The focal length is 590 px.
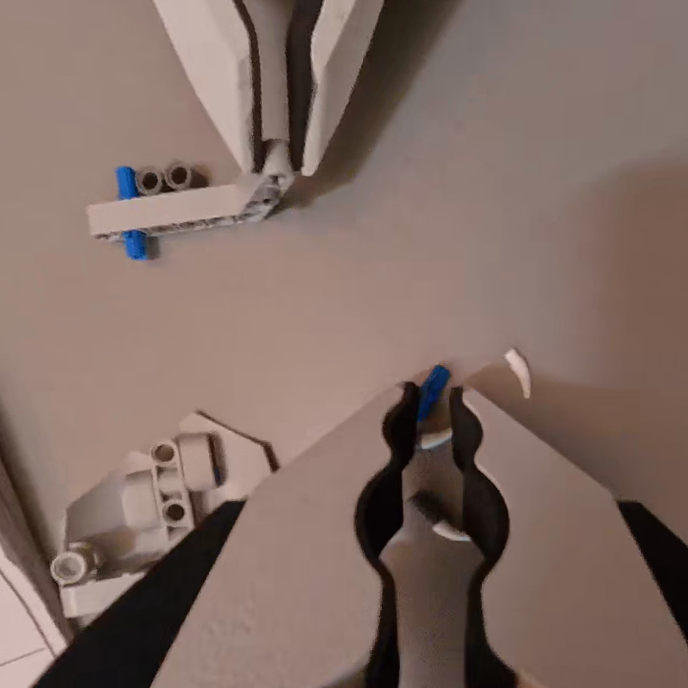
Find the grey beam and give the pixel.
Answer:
(182, 209)

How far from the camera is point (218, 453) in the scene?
0.169m

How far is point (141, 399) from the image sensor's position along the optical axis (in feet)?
0.589

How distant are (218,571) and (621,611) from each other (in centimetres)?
5.6

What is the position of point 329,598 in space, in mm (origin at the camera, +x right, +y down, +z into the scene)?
(-2, 34, 75)

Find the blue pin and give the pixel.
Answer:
[430, 394]

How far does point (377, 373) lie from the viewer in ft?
0.535

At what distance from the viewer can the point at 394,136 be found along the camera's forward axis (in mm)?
171

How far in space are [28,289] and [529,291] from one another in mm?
143

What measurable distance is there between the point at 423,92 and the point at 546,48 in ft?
0.110

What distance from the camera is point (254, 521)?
9.2cm

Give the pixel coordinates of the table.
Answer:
(684, 130)

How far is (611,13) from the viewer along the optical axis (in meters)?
0.160

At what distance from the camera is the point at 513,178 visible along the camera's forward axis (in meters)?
0.161

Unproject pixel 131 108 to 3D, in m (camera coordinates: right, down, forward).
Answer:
(-0.056, -0.062, 0.191)

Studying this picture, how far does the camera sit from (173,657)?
69 millimetres
